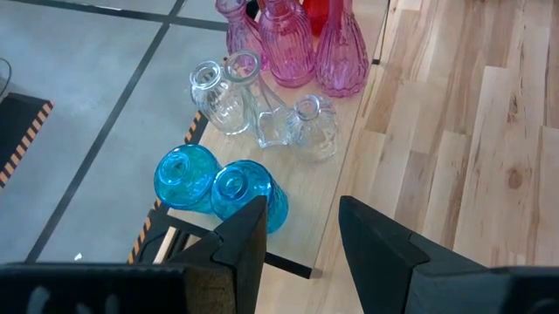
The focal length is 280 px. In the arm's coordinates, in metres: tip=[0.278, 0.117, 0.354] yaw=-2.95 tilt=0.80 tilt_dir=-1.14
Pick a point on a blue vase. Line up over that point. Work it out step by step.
Blue vase: at (189, 167)
Spot straight below the gripper: (344, 266)
Gap right in the image: about -0.133 m
Gap up in the image: about 0.079 m
Image right, in the arm's axes = (cos(yaw), sin(yaw)) = (cos(-2.95), sin(-2.95)) = (-0.982, -0.190)
Image up, in the arm's axes = (-sin(yaw), cos(yaw)) = (0.190, -0.982)
Move = gap right * image right + gap up * image up = -0.133 * (-0.982, -0.190) + 0.079 * (0.190, -0.982) = (0.146, -0.052) m
Target = tip + move = (0.278, 0.117) + (0.146, -0.052) = (0.424, 0.065) m
Length of the move = sqrt(0.146^2 + (-0.052)^2) = 0.155 m
Lined up to begin with (within 0.02 m)? 0.155 >= 0.02, so no
